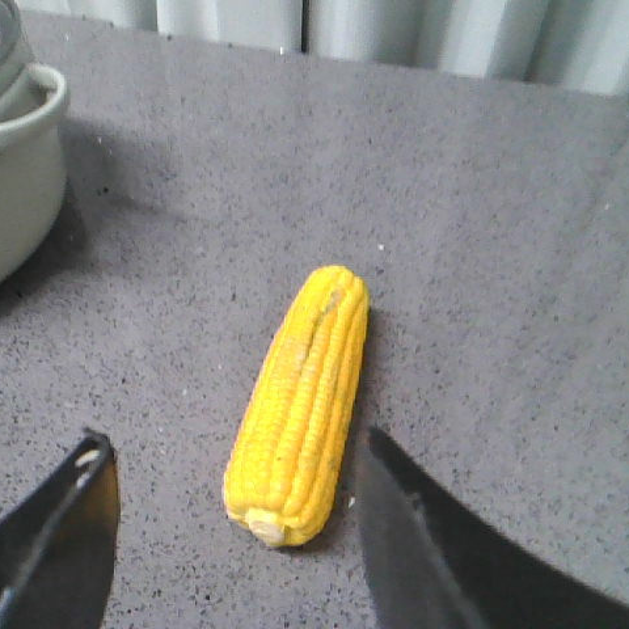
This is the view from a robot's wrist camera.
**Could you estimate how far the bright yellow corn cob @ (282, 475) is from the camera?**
266mm

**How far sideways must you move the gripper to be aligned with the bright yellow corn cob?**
right by 22mm

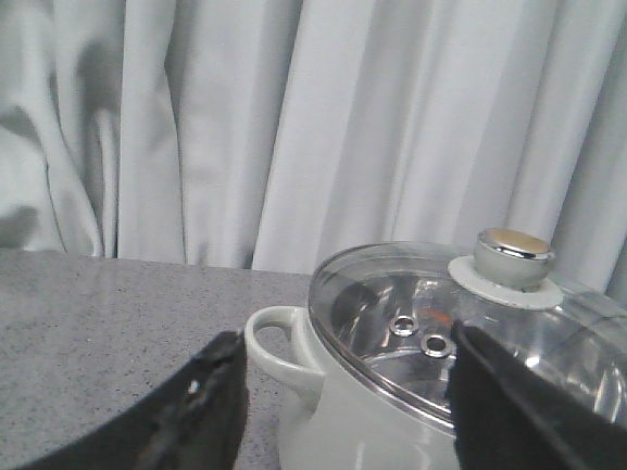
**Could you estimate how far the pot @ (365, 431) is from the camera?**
267mm

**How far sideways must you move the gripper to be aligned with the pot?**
right by 11mm

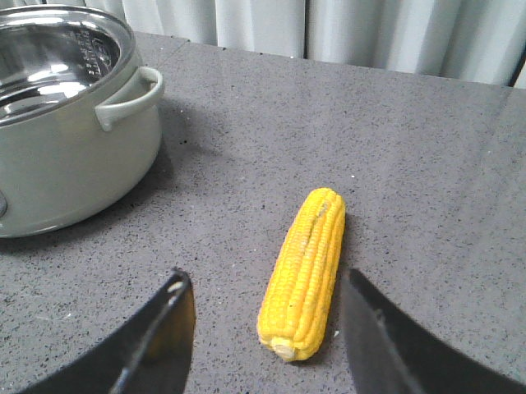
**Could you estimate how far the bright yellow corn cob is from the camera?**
279mm

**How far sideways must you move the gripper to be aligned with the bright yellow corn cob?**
right by 23mm

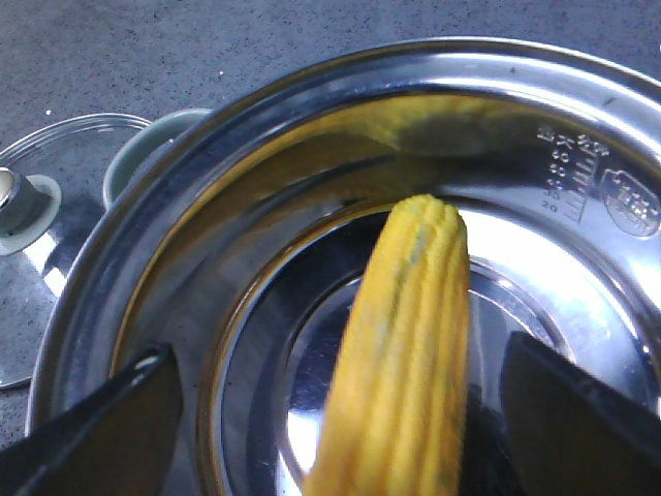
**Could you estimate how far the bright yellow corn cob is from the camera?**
132mm

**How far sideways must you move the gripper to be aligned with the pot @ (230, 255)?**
left by 45mm

